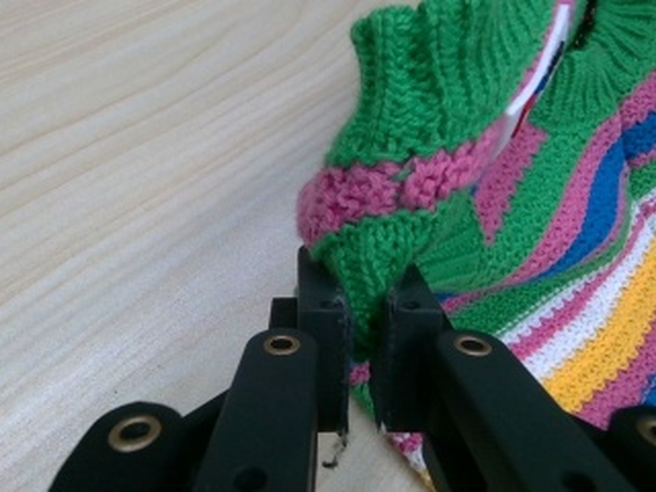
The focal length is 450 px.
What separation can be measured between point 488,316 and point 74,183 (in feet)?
0.504

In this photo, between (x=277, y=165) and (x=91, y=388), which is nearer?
(x=91, y=388)

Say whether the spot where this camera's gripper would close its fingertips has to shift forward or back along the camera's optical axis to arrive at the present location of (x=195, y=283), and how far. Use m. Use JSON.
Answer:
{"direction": "forward", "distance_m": 0.036}

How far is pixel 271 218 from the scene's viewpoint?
168mm

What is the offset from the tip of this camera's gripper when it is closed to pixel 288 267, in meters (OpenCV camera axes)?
(-0.019, 0.000, 0.046)

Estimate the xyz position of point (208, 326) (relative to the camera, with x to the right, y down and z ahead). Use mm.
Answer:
(-39, 26, 144)

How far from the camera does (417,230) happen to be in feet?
0.284

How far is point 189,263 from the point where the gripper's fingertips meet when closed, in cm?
6.7

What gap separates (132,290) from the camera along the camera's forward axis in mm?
145

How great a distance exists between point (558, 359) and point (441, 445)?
3.50 inches

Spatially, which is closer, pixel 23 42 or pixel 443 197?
pixel 443 197

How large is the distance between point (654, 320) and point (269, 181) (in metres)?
0.149

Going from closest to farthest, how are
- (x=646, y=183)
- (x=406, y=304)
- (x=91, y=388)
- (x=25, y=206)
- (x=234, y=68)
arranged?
(x=406, y=304), (x=91, y=388), (x=25, y=206), (x=646, y=183), (x=234, y=68)

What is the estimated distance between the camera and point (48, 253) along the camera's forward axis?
0.146 meters

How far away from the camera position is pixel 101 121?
0.176 metres

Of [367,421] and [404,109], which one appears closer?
[404,109]

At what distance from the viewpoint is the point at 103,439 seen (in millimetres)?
54

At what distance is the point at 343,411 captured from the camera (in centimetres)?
8.2

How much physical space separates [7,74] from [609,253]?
9.73 inches

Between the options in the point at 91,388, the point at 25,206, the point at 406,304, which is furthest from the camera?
the point at 25,206

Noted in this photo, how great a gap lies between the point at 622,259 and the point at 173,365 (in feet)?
0.544

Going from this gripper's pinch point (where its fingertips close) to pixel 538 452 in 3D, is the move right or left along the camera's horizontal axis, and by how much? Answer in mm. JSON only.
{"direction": "right", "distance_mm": 19}

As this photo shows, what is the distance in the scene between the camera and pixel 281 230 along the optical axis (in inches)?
6.56

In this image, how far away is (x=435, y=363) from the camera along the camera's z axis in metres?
0.071

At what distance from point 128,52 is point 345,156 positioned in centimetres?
16.2

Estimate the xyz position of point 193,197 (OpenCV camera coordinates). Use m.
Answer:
(-0.051, -0.018, 0.167)

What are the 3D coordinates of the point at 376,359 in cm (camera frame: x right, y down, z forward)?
(0.9, 2.3, 8.9)
